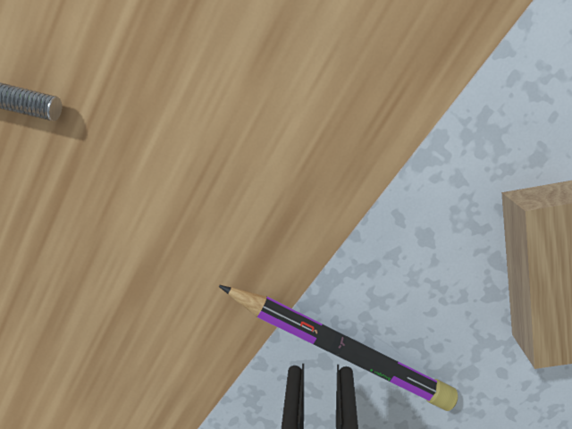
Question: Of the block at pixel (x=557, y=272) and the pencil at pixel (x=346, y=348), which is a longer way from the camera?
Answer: pencil

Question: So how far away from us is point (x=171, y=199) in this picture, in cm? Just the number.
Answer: 16

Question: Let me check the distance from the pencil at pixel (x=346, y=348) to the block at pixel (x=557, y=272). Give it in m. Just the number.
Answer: 0.07

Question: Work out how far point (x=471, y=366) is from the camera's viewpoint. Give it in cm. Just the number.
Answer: 17

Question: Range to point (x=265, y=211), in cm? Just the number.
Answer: 16

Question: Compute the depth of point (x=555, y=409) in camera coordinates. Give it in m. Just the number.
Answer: 0.18

